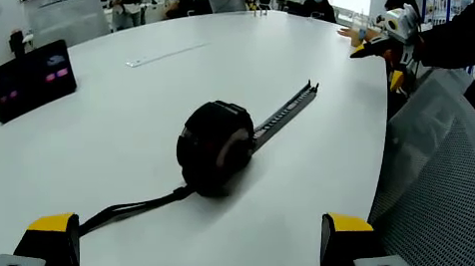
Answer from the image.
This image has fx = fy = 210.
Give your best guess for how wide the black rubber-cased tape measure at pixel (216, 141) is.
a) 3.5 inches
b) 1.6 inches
a

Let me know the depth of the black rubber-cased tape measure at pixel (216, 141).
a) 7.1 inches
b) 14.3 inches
a

